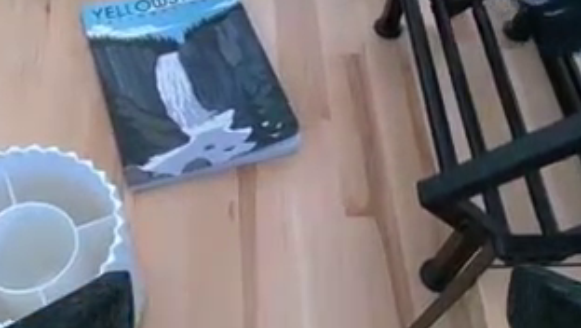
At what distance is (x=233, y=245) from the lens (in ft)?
1.571

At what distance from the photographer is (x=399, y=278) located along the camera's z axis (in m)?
0.480

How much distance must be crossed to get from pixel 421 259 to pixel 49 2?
437 millimetres

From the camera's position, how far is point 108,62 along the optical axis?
22.06 inches

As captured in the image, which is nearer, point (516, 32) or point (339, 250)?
point (339, 250)

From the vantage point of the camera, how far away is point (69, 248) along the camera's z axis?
1.166 feet

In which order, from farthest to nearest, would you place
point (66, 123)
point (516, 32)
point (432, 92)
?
point (516, 32) → point (66, 123) → point (432, 92)

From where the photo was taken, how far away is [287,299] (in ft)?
1.505

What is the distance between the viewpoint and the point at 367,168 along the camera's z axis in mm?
536

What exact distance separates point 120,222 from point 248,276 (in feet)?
0.487

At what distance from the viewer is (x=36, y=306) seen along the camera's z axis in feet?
1.099

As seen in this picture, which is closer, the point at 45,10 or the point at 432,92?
the point at 432,92

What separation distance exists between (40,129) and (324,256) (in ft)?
0.883

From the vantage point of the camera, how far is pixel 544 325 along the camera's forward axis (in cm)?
9.3

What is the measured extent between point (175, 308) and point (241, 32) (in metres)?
0.278

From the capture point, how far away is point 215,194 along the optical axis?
0.503 meters

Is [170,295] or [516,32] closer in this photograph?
[170,295]

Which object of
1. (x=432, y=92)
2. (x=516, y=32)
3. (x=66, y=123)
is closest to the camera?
(x=432, y=92)

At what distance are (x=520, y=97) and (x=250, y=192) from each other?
290 millimetres

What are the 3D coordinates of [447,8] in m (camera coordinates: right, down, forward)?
(0.150, -0.148, 0.591)

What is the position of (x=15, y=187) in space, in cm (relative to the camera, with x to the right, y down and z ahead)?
(-16.9, 1.4, 36.4)

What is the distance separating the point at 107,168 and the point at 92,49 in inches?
5.27

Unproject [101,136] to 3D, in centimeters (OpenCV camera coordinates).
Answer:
(-16.5, -2.3, 52.4)
